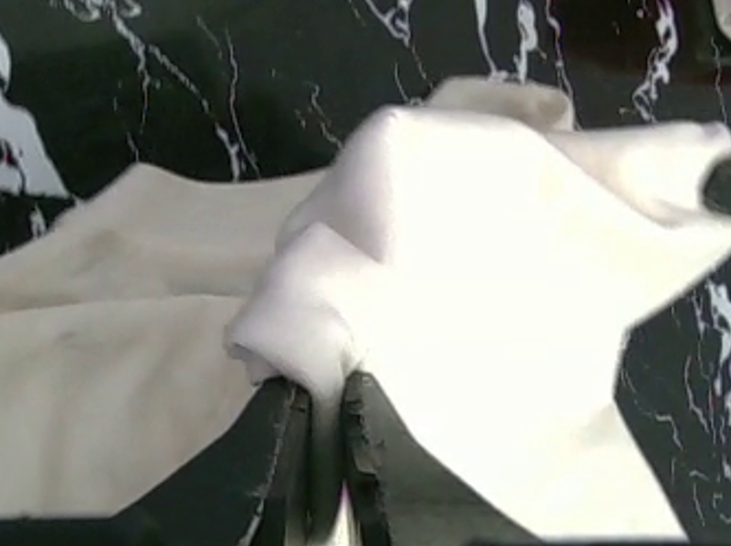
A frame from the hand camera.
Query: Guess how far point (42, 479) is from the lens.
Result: 200 mm
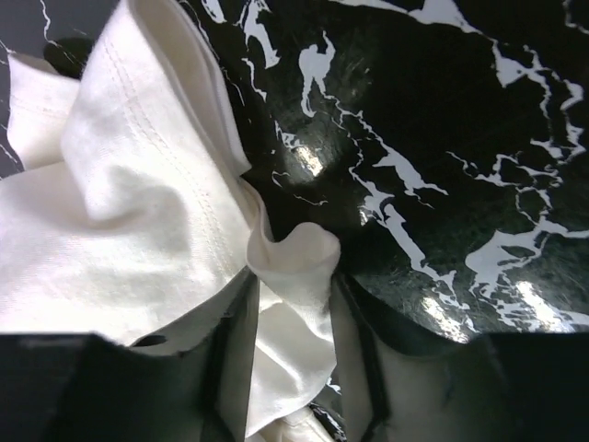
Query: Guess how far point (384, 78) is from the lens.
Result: 92 mm
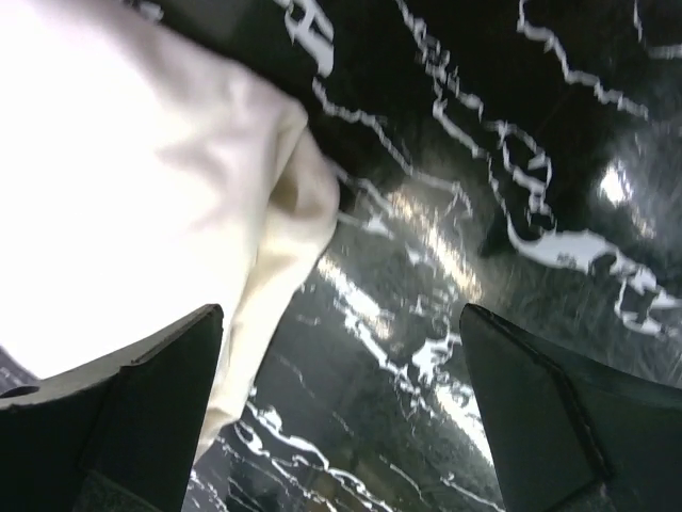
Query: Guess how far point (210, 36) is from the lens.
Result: 152 mm
